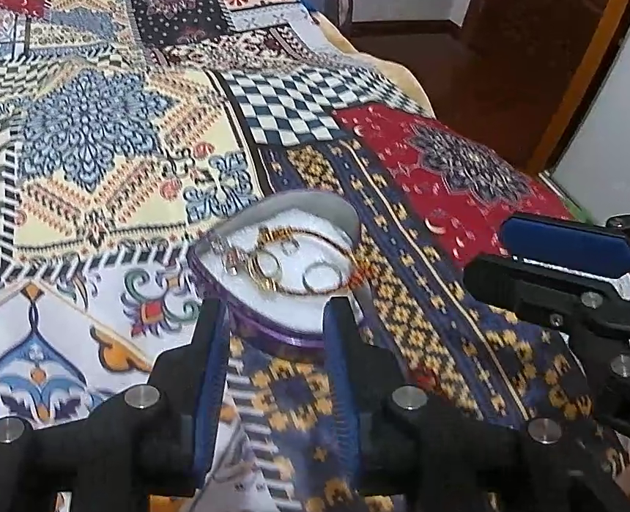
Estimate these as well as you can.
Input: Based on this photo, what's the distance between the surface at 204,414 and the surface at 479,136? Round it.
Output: 164 cm
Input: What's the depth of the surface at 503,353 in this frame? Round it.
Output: 24 cm
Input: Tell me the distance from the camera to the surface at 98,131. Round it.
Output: 28 cm
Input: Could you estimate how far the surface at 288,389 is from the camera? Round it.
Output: 22 cm
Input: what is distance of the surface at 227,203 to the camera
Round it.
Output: 29 cm
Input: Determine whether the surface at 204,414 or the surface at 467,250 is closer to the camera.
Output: the surface at 204,414
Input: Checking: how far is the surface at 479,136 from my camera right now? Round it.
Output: 152 cm
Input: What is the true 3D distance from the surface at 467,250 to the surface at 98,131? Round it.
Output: 27 cm
